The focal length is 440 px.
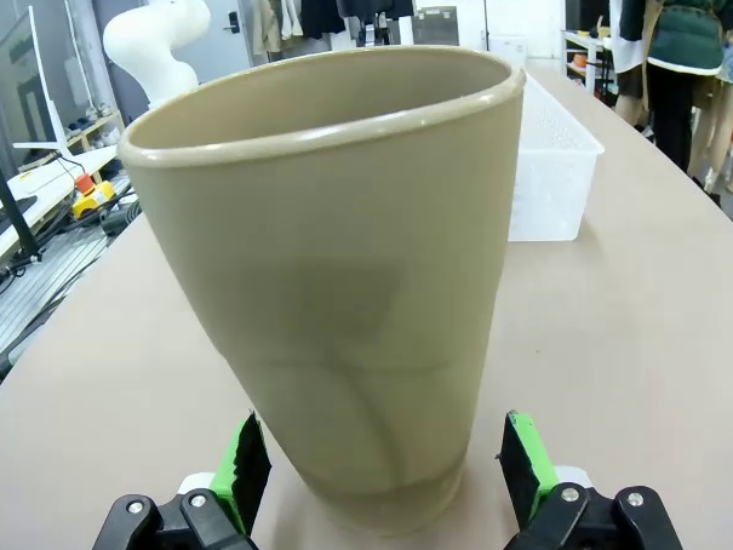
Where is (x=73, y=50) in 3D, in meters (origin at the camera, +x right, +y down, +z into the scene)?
(-2.387, -1.845, 2.683)

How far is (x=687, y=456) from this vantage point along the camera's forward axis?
153 mm

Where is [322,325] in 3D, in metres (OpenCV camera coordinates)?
(-0.008, 0.009, 0.076)

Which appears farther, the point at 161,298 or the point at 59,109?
the point at 59,109

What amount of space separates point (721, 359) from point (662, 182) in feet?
0.78

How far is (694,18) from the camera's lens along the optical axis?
43.35 inches

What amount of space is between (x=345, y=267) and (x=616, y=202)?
35.1 cm

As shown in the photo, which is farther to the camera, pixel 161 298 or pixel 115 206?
pixel 115 206

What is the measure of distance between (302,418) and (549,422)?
13.8cm

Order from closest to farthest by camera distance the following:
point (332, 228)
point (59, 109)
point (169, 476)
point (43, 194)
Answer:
point (332, 228), point (169, 476), point (43, 194), point (59, 109)

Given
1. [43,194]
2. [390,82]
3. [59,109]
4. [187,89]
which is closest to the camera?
[390,82]

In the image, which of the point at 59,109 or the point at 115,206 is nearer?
the point at 115,206

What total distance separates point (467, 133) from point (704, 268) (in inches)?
11.74

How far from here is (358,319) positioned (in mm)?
76

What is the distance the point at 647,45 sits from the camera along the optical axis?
1.37 meters

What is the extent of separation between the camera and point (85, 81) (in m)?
2.87

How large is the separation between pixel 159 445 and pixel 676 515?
0.25 m

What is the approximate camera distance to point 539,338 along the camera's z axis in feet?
0.75

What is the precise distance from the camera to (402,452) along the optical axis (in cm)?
10.7

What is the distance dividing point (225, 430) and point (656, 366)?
0.23 meters

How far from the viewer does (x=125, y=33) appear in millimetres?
613

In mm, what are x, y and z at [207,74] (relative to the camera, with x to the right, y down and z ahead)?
(-1413, -1789, 3475)

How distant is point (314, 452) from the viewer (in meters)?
0.11
